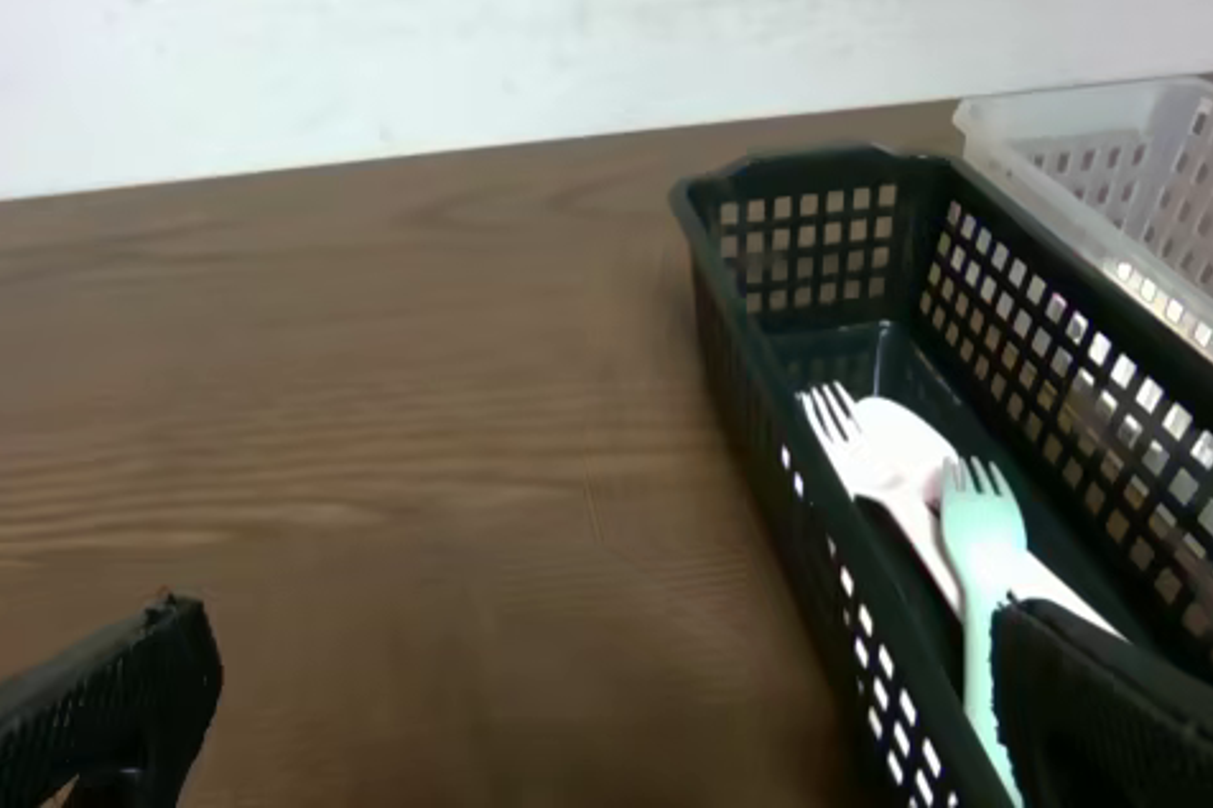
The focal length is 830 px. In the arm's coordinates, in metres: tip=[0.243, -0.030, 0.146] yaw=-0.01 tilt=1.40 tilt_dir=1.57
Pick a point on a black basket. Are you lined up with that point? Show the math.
Black basket: pixel (791, 248)
Spot straight below the gripper: below the picture
Error right in the picture: about 0.086 m
Error up in the picture: about 0.272 m
Picture right, in the arm's axes = (cos(yaw), sin(yaw)) = (cos(-0.01), sin(-0.01)) = (1.000, -0.010)
Picture up, in the arm's axes = (-sin(yaw), cos(yaw)) = (0.010, 1.000)
Move = error right * picture right + error up * picture up = 0.086 * (1.000, -0.010) + 0.272 * (0.010, 1.000) = (0.089, 0.271) m
New position = tip + move = (0.243, -0.030) + (0.089, 0.271) = (0.332, 0.241) m
Distance to move = sqrt(0.089^2 + 0.271^2) = 0.285 m
Lined up (within 0.02 m)? 0.285 >= 0.02, so no
